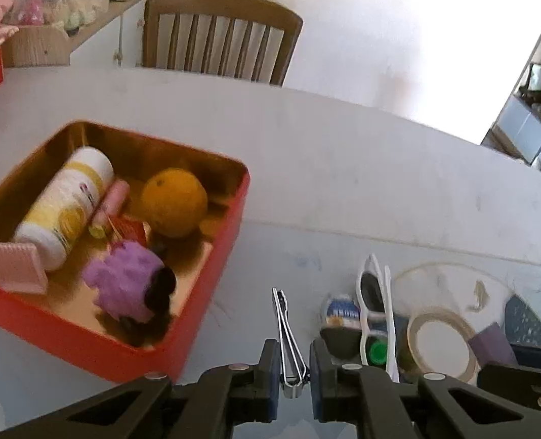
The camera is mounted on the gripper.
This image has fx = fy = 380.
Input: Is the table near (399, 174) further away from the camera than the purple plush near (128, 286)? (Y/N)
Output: Y
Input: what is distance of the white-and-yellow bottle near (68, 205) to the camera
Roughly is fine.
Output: It's about 10 in away.
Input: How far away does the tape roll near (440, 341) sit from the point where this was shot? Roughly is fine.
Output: I'd say 11 in.
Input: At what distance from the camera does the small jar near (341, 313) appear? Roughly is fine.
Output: It's about 11 in away.
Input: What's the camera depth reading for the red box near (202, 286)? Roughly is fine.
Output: Looks like 9 in.
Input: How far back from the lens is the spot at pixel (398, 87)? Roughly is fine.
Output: 48 in or so.
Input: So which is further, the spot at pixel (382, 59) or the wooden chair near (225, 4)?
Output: The spot at pixel (382, 59) sits farther back.
